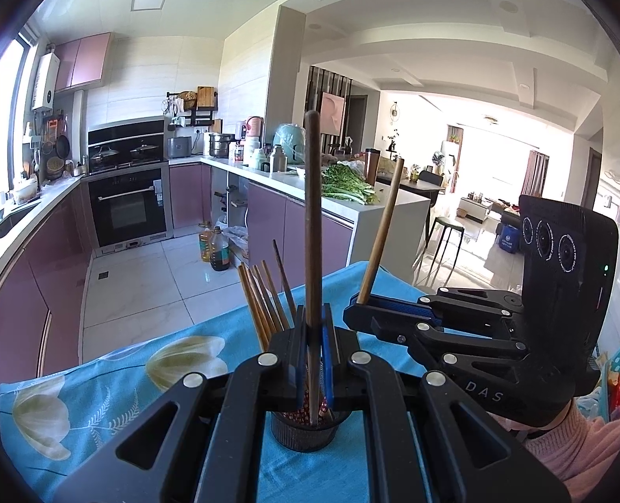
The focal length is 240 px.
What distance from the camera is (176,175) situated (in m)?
1.991

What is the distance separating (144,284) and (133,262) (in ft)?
1.313

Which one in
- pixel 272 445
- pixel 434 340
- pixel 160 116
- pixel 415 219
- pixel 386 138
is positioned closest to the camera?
pixel 434 340

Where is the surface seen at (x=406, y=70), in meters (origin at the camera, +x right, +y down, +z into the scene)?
(1.532, -2.898, 2.852)

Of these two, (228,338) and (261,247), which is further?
(261,247)

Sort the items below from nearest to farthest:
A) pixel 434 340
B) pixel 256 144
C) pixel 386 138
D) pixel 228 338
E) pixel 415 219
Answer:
1. pixel 434 340
2. pixel 228 338
3. pixel 415 219
4. pixel 256 144
5. pixel 386 138

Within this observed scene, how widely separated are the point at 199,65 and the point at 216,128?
2.867 feet

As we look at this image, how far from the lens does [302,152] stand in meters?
1.709

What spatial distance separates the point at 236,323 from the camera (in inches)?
15.23

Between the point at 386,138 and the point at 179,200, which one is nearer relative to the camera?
the point at 179,200

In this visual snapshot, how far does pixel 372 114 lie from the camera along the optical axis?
4051mm

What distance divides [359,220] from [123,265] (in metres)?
2.039

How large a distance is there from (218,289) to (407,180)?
2121mm

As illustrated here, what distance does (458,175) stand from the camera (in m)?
5.062

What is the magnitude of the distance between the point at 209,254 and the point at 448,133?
6283mm

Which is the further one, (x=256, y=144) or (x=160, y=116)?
(x=160, y=116)

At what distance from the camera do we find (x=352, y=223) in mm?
834

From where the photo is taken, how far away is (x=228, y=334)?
367mm

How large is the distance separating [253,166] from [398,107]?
434.6 centimetres

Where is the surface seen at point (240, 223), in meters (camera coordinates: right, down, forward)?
(-0.528, -0.213, 1.791)

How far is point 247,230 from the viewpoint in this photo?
1.744m

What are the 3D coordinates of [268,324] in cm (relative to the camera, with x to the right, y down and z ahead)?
(-3.9, 6.8, 21.6)

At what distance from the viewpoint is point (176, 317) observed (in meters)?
1.336
